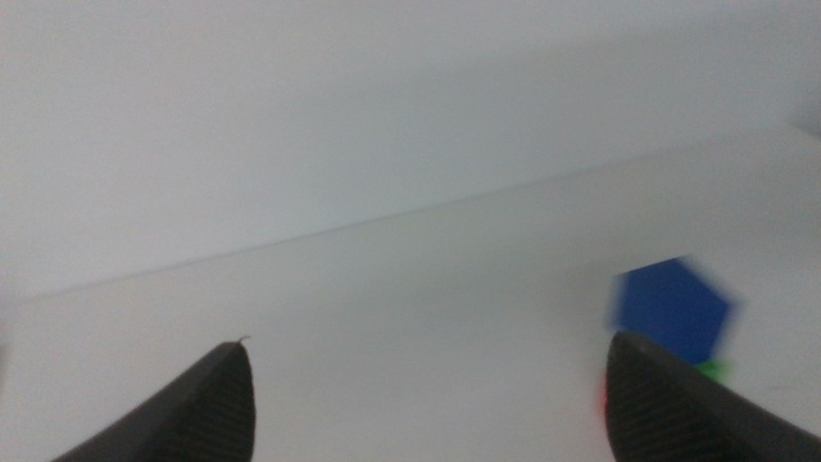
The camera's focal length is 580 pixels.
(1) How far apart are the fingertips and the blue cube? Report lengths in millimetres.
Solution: around 304 millimeters
